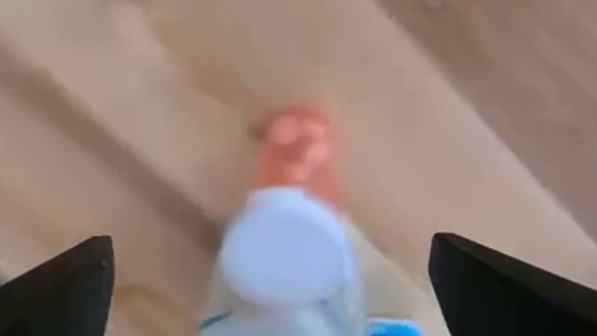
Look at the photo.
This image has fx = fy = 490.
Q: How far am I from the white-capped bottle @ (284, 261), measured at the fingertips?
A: 0.6 cm
